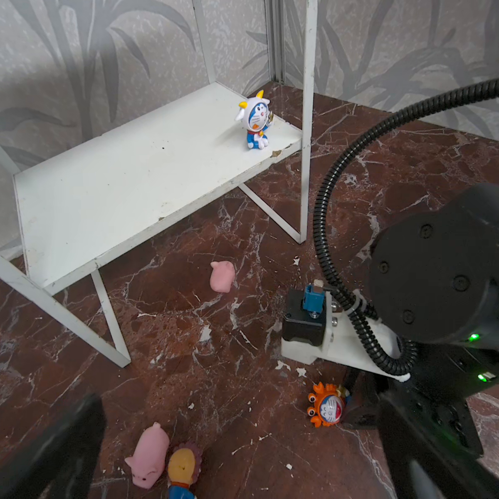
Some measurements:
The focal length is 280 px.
Which way would a fan aimed from the white-and-blue figurine at (255, 113) at the pink pig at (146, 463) push the air, right or left as seen by the camera?
Left.

Which direction, right or left, would you tug the pink pig to get it nearer the middle of the image?
Right.

